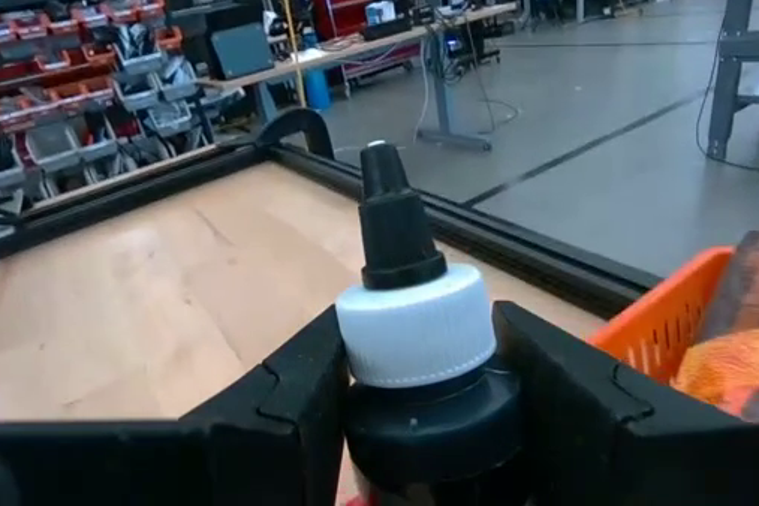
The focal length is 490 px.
**Question:** L/R offset to the dark dropper bottle located at (418,358) from the tips? Answer in a sentence.
**Answer:** To line the gripper up with the dark dropper bottle located at (418,358), it needs to move 0.3 cm left.

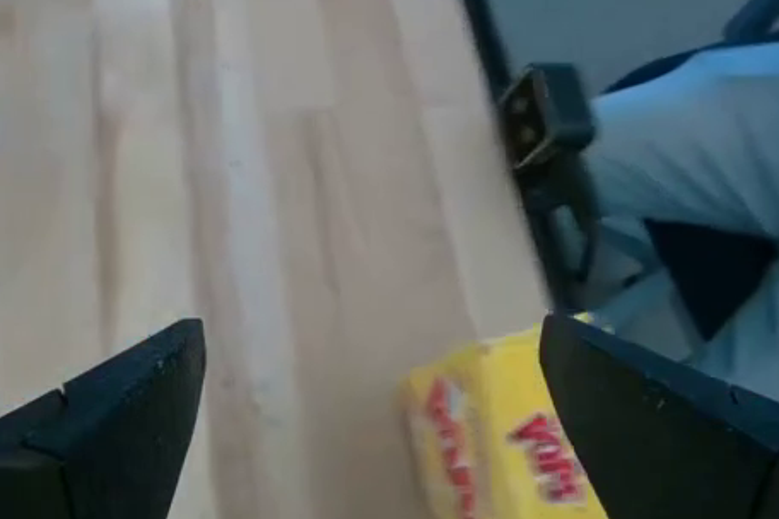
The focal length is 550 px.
**Question:** L/R offset to the yellow box located at (504,451) from the tips? Answer in a sentence.
**Answer:** To line the gripper up with the yellow box located at (504,451), it needs to move 4.2 cm right.

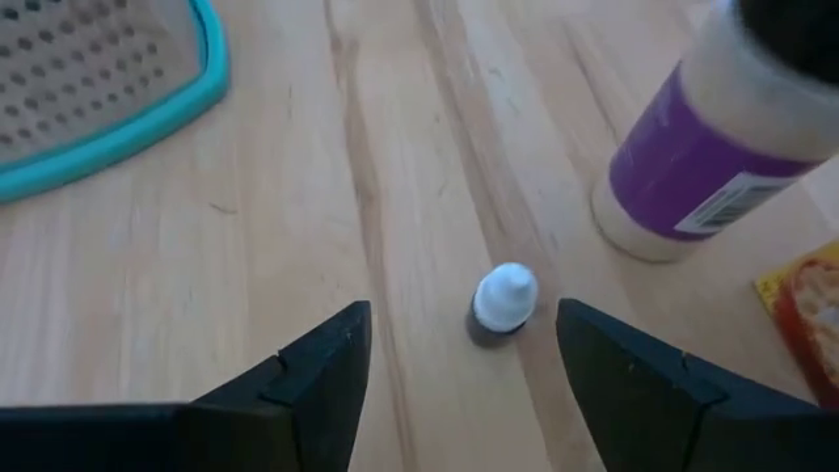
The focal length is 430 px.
**Question:** L/R offset to the small capped bottle from the tips? Answer in a sentence.
**Answer:** To line the gripper up with the small capped bottle, it needs to move 1.2 cm right.

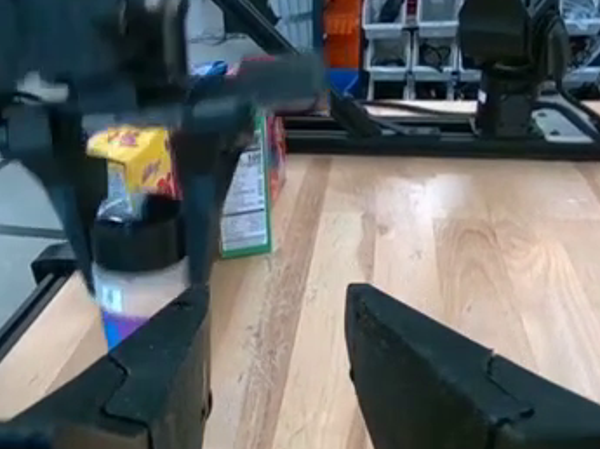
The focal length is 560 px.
**Question:** L/R offset to the yellow box located at (127,160) from the tips? Answer in a sentence.
**Answer:** To line the gripper up with the yellow box located at (127,160), it needs to move 6.6 cm left.

